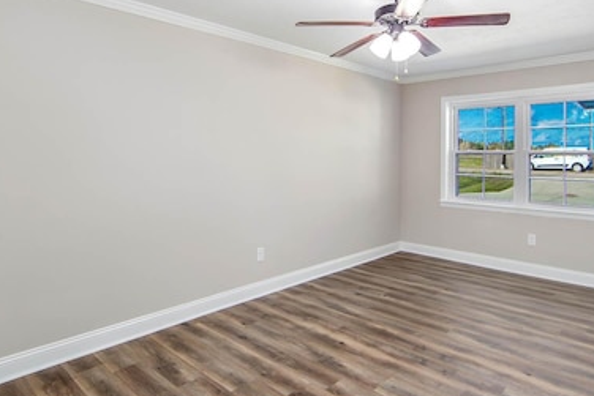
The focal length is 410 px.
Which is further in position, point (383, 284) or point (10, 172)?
point (383, 284)

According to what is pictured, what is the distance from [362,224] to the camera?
17.7ft

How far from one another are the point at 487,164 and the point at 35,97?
4795mm

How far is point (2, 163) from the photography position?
2788 mm

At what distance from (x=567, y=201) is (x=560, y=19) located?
224 centimetres

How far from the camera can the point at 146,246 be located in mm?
3488

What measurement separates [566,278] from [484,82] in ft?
8.08

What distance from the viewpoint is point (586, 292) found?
4127mm

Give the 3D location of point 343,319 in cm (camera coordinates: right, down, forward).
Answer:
(43, 102, 369)

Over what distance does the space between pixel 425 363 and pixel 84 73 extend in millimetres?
3147

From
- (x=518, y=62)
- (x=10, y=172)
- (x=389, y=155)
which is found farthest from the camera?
(x=389, y=155)

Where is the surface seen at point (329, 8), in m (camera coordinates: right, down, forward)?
(0.26, -1.50, 3.09)

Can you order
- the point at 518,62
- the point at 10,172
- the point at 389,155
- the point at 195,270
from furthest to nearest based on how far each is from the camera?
the point at 389,155 > the point at 518,62 > the point at 195,270 > the point at 10,172

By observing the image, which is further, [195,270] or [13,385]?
[195,270]

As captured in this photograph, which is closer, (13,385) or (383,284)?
(13,385)

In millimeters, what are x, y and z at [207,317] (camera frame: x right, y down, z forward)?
(-748, 1015, 3838)

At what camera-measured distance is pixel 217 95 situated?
3.75 m

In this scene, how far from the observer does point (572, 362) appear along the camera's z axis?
283 centimetres

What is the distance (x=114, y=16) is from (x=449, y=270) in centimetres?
435

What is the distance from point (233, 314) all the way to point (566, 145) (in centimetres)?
400

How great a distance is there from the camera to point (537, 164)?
468 cm

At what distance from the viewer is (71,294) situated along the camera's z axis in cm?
316

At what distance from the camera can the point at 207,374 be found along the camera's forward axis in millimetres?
2902
